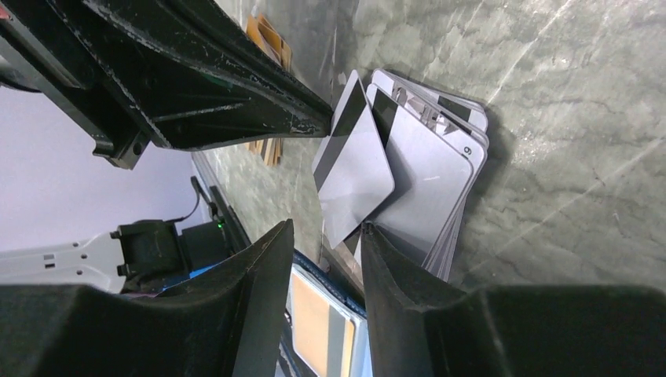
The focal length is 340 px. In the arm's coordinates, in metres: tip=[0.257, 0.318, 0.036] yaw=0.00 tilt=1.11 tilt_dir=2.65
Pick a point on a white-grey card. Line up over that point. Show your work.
White-grey card: at (353, 174)
Where the gripper would land: (376, 214)
Error right in the picture ~ -0.004 m
Error up in the picture ~ 0.021 m
Picture right, in the arm's axes = (cos(yaw), sin(yaw)) = (cos(0.00), sin(0.00)) = (1.000, 0.000)
Picture up, in the arm's axes = (-sin(yaw), cos(yaw)) = (0.000, 1.000)
Move = error right * picture right + error up * picture up = -0.004 * (1.000, 0.000) + 0.021 * (0.000, 1.000) = (-0.004, 0.021) m
New position = tip + move = (0.257, 0.318) + (-0.004, 0.021) = (0.253, 0.339) m
Distance to move = sqrt((-0.004)**2 + 0.021**2) = 0.021 m
Lined up before moving (within 0.02 m)? 0.021 >= 0.02, so no
